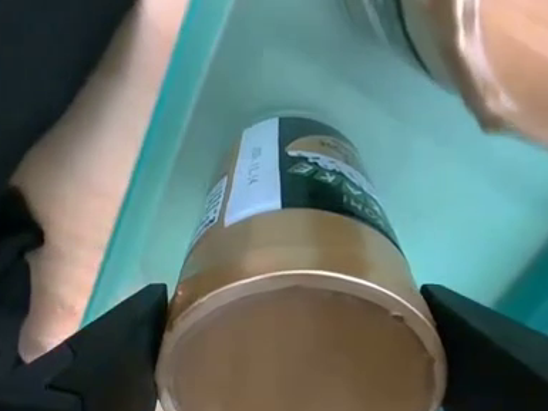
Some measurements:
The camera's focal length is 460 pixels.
| estimated 3D distance, the spot at (171, 383) to the spot at (466, 171) (centimetres) | 15.7 |
| estimated 3D distance, the spot at (457, 286) to the tan round jar @ (295, 322) (centimetres) | 15.9 |
| estimated 3D distance, the spot at (429, 276) to the spot at (66, 354) (centimetres) | 18.5 |
| estimated 3D distance, the spot at (144, 266) to the spot at (165, 179) (centimetres) | 4.7 |
| the tan round jar @ (295, 322) camera range (centimetres) | 8.8 |
| the spot at (429, 276) depth from viewpoint (centimetres) | 22.0 |
| closest to lens, the spot at (66, 354) or the spot at (466, 171) | spot at (66, 354) |
